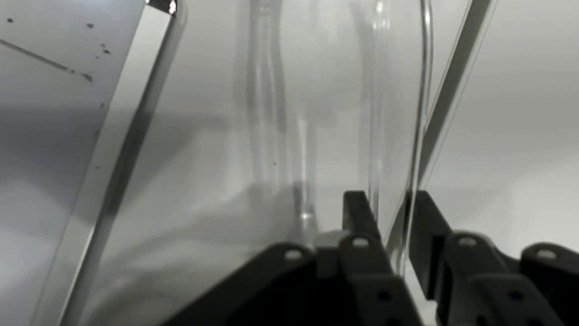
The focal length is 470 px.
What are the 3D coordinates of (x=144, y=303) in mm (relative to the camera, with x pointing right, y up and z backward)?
(-71, -69, -232)

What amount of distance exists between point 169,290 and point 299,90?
0.118 metres

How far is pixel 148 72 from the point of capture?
213 millimetres

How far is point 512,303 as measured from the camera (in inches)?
3.68

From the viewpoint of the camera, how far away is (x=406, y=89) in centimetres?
25.1

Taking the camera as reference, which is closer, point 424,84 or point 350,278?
point 350,278

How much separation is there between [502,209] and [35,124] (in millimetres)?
252

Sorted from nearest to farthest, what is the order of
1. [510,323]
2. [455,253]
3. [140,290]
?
[510,323] → [455,253] → [140,290]

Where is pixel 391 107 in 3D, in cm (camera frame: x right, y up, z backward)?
(5.4, 3.0, -25.0)

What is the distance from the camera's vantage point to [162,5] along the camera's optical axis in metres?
0.210

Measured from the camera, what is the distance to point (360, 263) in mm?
117

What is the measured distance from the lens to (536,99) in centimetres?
27.3

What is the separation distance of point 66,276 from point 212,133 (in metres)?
0.094

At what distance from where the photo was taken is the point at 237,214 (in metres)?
0.237

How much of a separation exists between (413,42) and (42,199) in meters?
0.194

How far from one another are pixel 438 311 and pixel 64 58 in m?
0.178

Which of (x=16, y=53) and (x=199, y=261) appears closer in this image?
(x=16, y=53)

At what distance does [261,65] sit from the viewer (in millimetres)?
228

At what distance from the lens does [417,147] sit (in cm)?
25.8

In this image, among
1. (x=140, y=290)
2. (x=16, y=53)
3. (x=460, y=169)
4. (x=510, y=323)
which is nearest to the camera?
(x=510, y=323)

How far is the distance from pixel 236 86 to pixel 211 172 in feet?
0.142

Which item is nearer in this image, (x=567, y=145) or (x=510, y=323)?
(x=510, y=323)

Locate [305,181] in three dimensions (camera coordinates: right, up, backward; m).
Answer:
(0.008, -0.010, -0.244)
